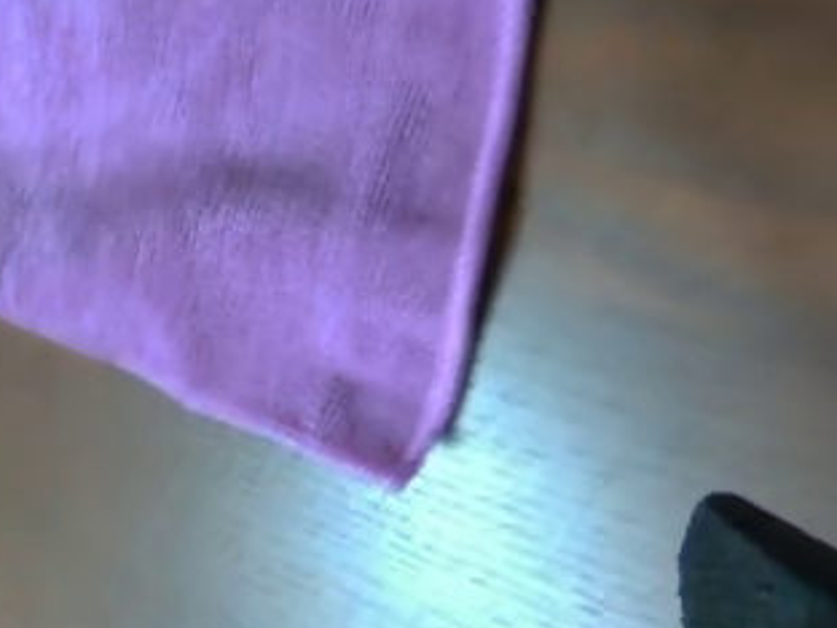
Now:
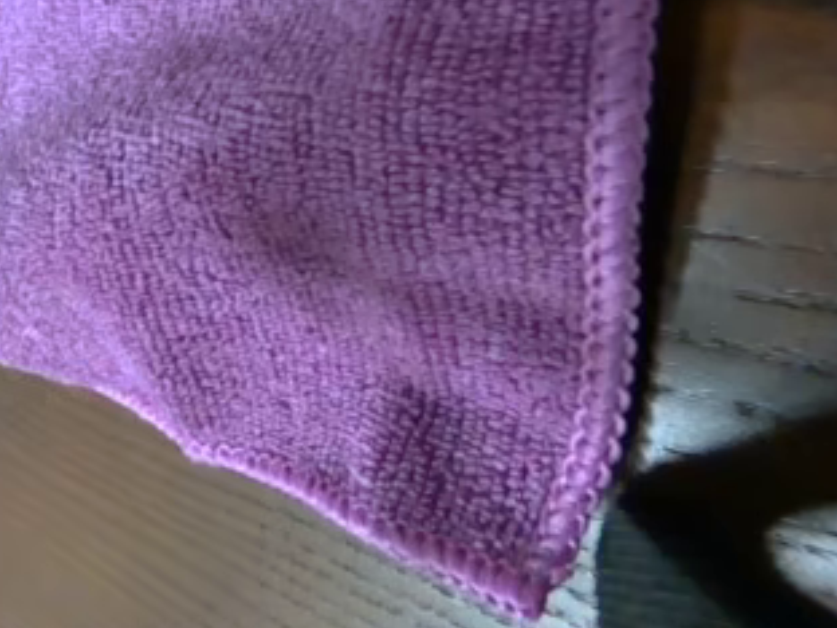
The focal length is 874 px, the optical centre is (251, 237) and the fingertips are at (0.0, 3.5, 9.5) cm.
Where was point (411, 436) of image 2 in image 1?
[340, 401]
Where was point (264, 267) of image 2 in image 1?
[269, 302]
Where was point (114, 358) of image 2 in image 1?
[145, 343]
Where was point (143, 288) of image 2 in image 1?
[190, 305]
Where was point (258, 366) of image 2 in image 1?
[249, 356]
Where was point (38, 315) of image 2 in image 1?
[100, 312]
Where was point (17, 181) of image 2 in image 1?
[107, 229]
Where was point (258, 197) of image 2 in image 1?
[279, 266]
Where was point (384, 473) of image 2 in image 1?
[323, 421]
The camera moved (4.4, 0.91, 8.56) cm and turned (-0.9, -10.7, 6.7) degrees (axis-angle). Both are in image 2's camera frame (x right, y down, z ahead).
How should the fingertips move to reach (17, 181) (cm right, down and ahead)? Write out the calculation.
In image 1: (107, 229)
Lens distortion: small
Without the rotation = (107, 229) rotated by (0.9, 10.7, -6.7) degrees = (270, 223)
Parallax in x = 270 - 17 = 253 px
Pixels from centre = 270 - 251 = 19 px
Depth = (focal length × move right - pixels from centre × move ahead) / parallax = (874 × 4.4 - 19 × 8.56) / 253 = (3845.6 - 162.64) / 253 = 3682.96 / 253 = 14.6 cm
Right of the camera = (x - centre x) × depth / focal length = (17 - 251) × 14.6 / 874 = -3.9 cm
Down from the camera = (y - centre y) × depth / focal length = (181 - 237) × 14.6 / 874 = -0.9 cm
From the fingertips = (right, down, depth) - fingertips = (-3.9, -0.9, 14.6) - (0.0, 3.5, 9.5) = (-3.9, -4.4, 5.1) cm
Between the fingers? no
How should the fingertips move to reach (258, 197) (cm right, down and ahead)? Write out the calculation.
In image 1: (279, 266)
Lens distortion: small
Without the rotation = (279, 266) rotated by (0.9, 10.7, -6.7) degrees = (447, 240)
Parallax in x = 447 - 258 = 189 px
Pixels from centre = 447 - 251 = 196 px
Depth = (focal length × move right - pixels from centre × move ahead) / parallax = (874 × 4.4 - 196 × 8.56) / 189 = (3845.6 - 1677.76) / 189 = 2167.84 / 189 = 11.5 cm
Right of the camera = (x - centre x) × depth / focal length = (258 - 251) × 11.5 / 874 = 0.1 cm
Down from the camera = (y - centre y) × depth / focal length = (197 - 237) × 11.5 / 874 = -0.5 cm
From the fingertips = (right, down, depth) - fingertips = (0.1, -0.5, 11.5) - (0.0, 3.5, 9.5) = (0.1, -4.0, 2.0) cm
Between the fingers? no
